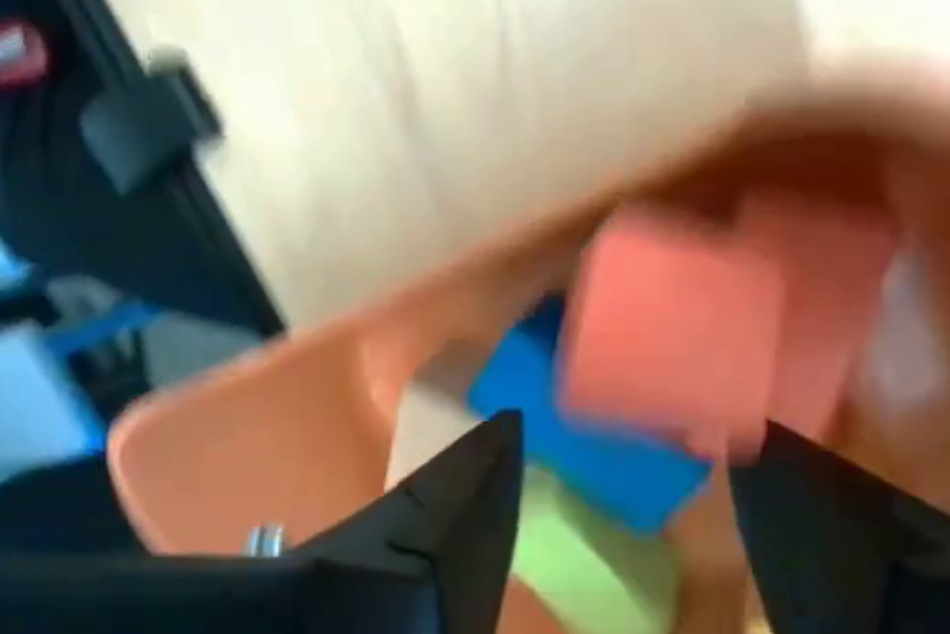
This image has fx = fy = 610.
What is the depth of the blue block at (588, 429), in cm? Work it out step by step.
Physical size ≈ 6.0 cm
Edge pixels: (502, 342), (672, 513)
Size in the image = √((672 − 502)² + (513 − 342)²) = 241 px
Distance from the camera = focal length × physical size / size in the image = 610 × 6.0 / 241 = 15.2 cm
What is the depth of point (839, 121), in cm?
13.1
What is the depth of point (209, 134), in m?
0.192
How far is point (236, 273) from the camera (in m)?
0.219
